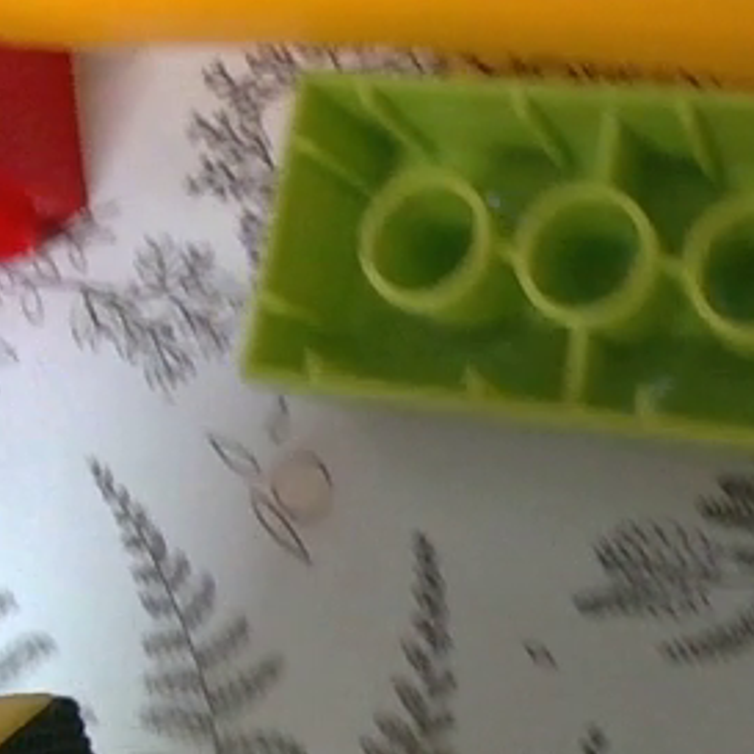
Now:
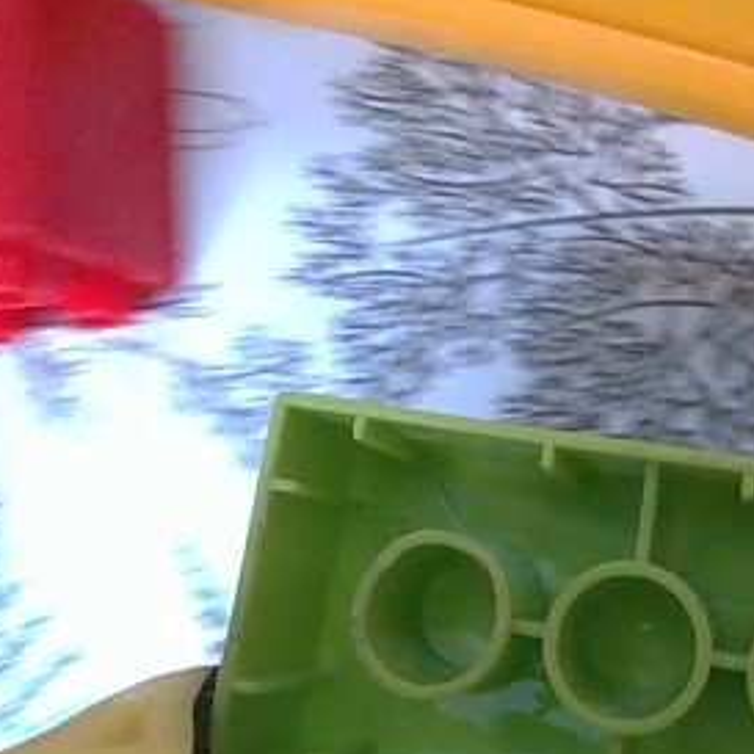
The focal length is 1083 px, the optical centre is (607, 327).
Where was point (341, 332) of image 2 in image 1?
[244, 227]
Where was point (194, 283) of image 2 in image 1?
[95, 208]
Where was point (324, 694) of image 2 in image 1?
moved
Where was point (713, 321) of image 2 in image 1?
hidden
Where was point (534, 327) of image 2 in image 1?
hidden
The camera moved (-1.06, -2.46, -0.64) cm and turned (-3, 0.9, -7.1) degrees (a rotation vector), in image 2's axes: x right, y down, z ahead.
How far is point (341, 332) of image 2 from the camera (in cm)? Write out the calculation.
Match in image 1: (244, 227)
Lens distortion: small
With the camera's turn undone = (244, 227) rotated by (3, -0.9, 7.1) degrees = (241, 123)
Disparity in y = 123 - 332 = -209 px
Pixels from centre = 123 - 327 = -204 px
Depth = (focal length * move down - pixels from centre * move ahead) / disparity = (1083 * (-2.46) - (-204) * (-0.64)) / (-209) = (-2664.18 - 130.56) / (-209) = -2794.74 / (-209) = 13.4 cm
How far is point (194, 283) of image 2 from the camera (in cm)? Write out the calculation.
Match in image 1: (95, 208)
Lens distortion: small
With the camera's turn undone = (95, 208) rotated by (3, -0.9, 7.1) degrees = (92, 85)
Disparity in y = 85 - 283 = -198 px
Pixels from centre = 85 - 327 = -242 px
Depth = (focal length * move down - pixels from centre * move ahead) / disparity = (1083 * (-2.46) - (-242) * (-0.64)) / (-198) = (-2664.18 - 154.88) / (-198) = -2819.06 / (-198) = 14.2 cm
